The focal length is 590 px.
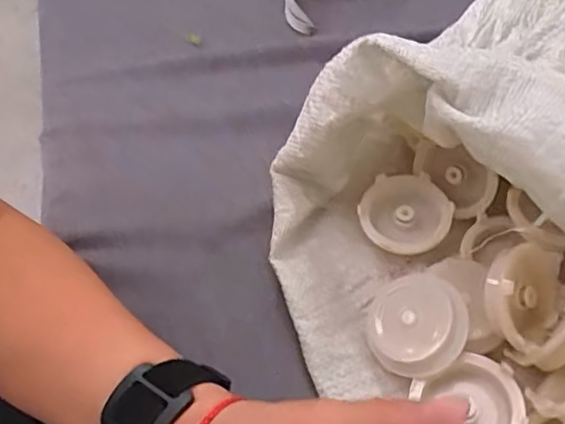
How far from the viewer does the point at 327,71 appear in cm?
33.3

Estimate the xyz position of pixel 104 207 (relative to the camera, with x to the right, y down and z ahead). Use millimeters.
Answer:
(-124, -3, 418)

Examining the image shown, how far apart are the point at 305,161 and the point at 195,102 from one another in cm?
15.1

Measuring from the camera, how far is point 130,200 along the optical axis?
0.42 meters

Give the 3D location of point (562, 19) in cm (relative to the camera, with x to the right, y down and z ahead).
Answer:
(16.7, -11.5, 34.6)

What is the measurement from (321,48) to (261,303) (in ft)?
0.81

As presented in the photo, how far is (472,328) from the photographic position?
32.0 centimetres

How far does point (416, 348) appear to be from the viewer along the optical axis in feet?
1.02

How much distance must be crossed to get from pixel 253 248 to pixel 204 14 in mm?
277

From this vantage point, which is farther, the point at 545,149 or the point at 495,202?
the point at 495,202

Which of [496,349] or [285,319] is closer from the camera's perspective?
[496,349]

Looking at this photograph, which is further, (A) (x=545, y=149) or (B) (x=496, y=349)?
(B) (x=496, y=349)

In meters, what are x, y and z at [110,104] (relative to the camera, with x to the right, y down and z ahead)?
(-0.139, -0.087, 0.484)

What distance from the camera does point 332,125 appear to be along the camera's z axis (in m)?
0.34

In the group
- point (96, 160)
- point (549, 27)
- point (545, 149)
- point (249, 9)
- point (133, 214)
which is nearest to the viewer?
point (545, 149)

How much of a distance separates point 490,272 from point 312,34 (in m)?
0.28

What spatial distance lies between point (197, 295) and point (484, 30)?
0.25m

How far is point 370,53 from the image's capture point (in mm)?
316

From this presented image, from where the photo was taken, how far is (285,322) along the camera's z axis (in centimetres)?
36.3

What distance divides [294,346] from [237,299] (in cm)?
5.0

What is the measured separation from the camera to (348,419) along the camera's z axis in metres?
0.22

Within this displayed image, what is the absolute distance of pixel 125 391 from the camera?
271 mm

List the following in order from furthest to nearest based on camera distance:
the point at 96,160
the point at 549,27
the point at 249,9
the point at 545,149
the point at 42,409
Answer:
the point at 249,9 > the point at 96,160 > the point at 549,27 > the point at 42,409 > the point at 545,149
